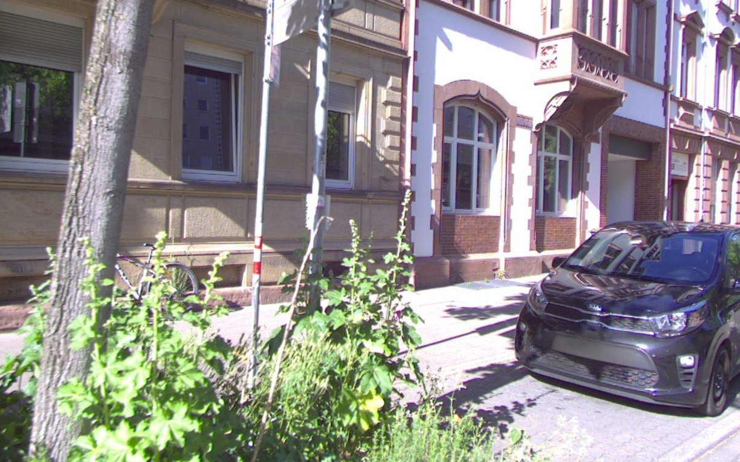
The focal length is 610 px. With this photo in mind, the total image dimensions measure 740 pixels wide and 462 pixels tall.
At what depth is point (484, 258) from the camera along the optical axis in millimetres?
12673

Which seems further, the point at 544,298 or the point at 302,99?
the point at 302,99

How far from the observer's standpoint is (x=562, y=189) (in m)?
15.7

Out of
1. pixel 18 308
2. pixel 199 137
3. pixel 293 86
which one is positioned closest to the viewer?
pixel 18 308

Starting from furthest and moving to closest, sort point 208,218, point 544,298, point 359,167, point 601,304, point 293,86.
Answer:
1. point 359,167
2. point 293,86
3. point 208,218
4. point 544,298
5. point 601,304

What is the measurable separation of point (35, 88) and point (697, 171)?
2027 cm

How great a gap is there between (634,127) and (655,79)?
5.99 feet

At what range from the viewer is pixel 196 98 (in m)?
14.0

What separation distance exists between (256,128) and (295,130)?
725 mm

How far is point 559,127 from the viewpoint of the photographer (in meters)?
15.4

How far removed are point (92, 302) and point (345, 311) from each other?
3.25 meters

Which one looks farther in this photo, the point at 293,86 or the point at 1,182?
the point at 293,86

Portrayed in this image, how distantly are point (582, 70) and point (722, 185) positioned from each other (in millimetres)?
12541

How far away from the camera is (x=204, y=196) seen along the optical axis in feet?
25.9

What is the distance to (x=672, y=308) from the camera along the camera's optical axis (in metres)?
5.00

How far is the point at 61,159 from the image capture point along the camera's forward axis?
6.75m

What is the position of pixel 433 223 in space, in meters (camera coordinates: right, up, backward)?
(1.14, 0.13, -11.44)

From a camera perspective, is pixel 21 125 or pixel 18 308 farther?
pixel 21 125

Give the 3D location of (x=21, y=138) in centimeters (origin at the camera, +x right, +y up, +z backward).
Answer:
(-616, 157, -1005)

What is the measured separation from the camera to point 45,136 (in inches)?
365

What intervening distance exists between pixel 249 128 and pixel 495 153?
6.61 meters

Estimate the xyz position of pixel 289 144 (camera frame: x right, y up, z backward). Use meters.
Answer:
(-1.22, 1.24, -8.90)

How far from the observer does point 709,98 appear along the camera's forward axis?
21.5 metres
